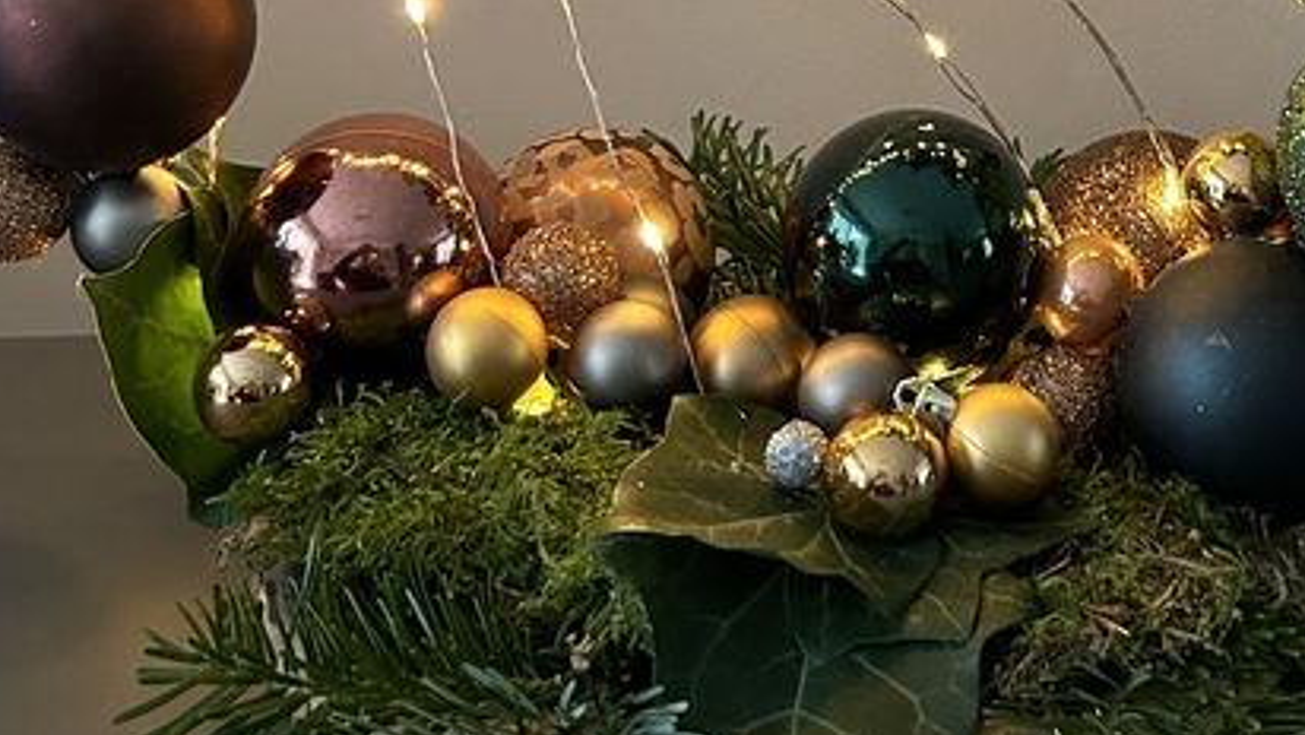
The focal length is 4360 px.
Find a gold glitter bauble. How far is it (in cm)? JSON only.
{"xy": [616, 201], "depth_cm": 92.6}
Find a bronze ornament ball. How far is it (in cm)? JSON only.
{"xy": [106, 30], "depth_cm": 88.7}
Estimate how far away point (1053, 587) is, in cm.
82.9
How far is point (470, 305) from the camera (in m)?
0.893
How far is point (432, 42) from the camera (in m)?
1.085
